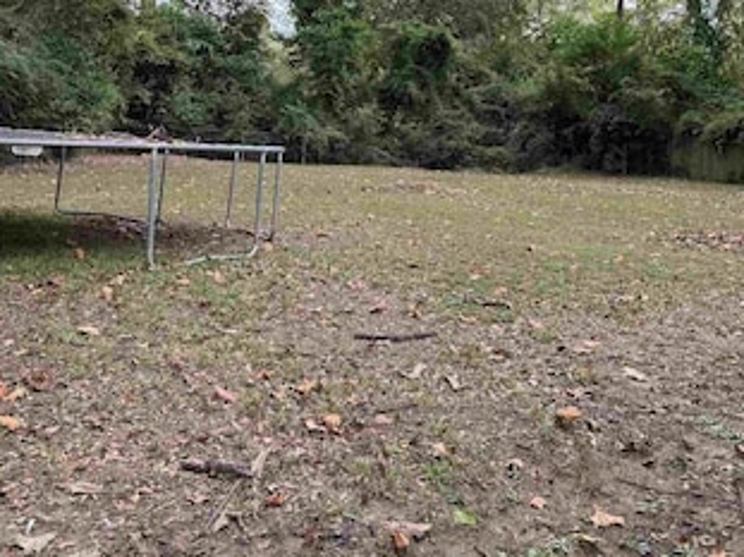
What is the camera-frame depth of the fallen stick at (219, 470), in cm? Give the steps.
Edge pixels: (179, 465), (258, 473)
Actual size parallel to the image plane ≈ 24.6 cm
Size in pixels = sqrt((258 - 179)^2 + (473 - 465)^2) = 79 px
Focal length ≈ 780 px
Distance = focal length * actual size / size in pixels = 780 * 24.6 / 79 = 242.9 cm
